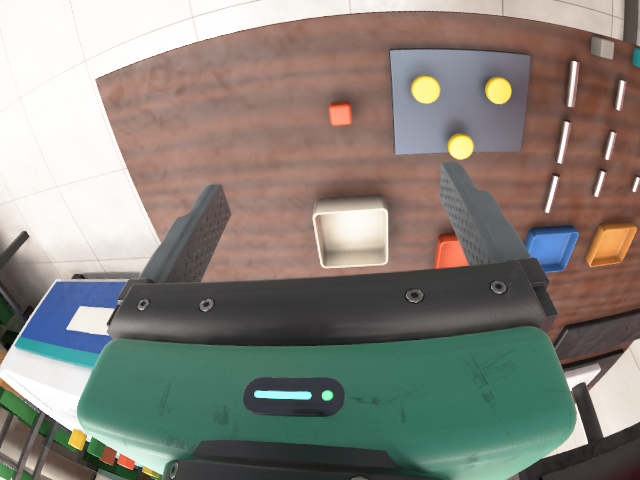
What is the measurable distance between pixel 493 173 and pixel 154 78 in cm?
53.1

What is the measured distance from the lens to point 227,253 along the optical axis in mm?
594

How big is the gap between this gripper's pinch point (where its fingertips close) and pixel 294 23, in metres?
0.309

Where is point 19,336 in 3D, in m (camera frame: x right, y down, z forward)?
(-1.980, 0.636, 1.447)

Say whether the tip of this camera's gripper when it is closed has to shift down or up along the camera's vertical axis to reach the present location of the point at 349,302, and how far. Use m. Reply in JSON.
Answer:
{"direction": "down", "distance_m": 0.040}

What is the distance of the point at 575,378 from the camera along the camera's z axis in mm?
801

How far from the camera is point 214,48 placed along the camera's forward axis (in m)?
0.369

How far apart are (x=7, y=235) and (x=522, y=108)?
3229mm

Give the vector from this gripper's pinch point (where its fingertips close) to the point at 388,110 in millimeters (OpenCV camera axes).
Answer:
(87, -149, 251)

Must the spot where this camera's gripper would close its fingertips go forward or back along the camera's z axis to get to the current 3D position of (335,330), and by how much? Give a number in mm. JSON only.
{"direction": "back", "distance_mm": 95}

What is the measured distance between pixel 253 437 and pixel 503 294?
6.1cm

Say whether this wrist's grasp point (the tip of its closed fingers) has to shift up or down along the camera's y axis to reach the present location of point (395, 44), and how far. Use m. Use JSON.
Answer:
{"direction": "up", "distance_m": 0.221}

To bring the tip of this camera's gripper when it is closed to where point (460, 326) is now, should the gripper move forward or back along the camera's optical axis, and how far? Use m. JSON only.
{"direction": "back", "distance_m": 0.100}

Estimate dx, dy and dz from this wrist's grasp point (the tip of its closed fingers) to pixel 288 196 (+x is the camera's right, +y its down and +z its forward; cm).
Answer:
(-5.5, -4.2, 34.7)

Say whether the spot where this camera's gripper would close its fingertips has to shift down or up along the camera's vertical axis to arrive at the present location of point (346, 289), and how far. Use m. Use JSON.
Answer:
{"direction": "down", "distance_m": 0.038}

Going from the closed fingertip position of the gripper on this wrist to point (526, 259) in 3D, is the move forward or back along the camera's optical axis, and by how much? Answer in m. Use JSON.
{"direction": "back", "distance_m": 0.074}

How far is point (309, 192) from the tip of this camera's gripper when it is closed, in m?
0.345

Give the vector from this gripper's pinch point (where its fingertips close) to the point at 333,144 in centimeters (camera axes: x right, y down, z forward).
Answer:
(1.4, -10.9, 28.8)

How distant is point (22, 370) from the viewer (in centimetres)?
123.7

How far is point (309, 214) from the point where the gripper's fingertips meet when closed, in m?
0.367
